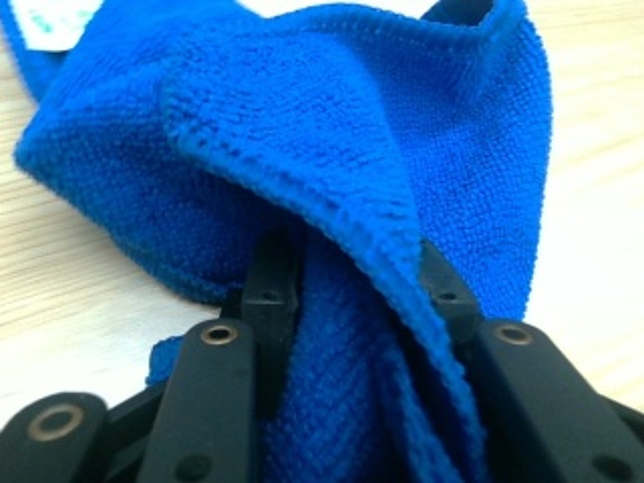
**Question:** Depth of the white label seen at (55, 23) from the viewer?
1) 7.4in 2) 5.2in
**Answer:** 2

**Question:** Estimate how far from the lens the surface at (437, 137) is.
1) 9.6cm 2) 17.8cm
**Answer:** 1

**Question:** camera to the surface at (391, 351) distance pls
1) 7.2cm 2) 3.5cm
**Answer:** 1

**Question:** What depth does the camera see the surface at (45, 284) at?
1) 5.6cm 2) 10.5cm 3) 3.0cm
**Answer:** 2

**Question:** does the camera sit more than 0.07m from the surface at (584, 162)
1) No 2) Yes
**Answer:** 2

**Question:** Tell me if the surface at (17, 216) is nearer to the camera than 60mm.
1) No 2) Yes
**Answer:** 1

